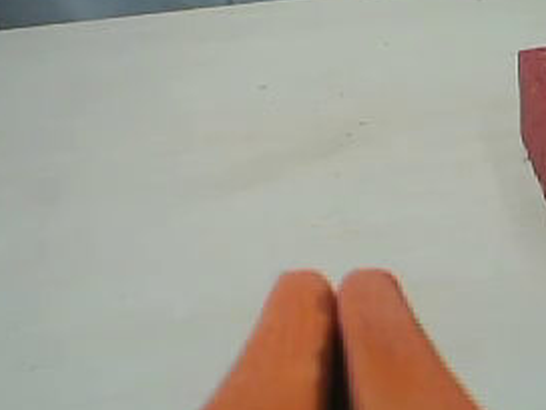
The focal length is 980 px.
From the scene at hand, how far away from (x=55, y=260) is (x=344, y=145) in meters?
0.156

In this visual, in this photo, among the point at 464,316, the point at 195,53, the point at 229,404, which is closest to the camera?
the point at 229,404

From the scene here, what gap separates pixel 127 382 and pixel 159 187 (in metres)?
0.134

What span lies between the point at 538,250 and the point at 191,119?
22.3 cm

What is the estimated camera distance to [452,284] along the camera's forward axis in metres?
0.421

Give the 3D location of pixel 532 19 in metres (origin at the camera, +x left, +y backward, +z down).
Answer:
(-0.163, -0.605, -0.116)

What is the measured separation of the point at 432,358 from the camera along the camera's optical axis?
9.6 cm

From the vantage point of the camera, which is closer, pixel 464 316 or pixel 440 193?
pixel 464 316

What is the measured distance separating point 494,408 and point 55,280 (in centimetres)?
20.9

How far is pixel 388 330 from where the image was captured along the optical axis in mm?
100

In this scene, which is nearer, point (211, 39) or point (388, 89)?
point (388, 89)

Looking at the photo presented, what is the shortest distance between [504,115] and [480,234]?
0.102 m

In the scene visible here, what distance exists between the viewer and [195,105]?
1.899ft

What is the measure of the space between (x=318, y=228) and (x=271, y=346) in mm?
369

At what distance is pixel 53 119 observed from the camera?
0.590 metres

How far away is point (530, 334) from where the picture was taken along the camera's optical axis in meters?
0.391

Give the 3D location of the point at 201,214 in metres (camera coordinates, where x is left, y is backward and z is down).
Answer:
(0.035, -0.489, 0.004)

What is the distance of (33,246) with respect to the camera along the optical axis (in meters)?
0.490

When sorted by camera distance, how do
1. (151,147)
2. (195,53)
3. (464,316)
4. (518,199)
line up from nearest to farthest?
(464,316) → (518,199) → (151,147) → (195,53)

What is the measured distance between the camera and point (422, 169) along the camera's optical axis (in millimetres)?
492

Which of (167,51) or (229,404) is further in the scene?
(167,51)

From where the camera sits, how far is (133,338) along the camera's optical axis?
0.425m

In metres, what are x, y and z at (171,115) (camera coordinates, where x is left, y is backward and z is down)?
(0.059, -0.574, -0.052)
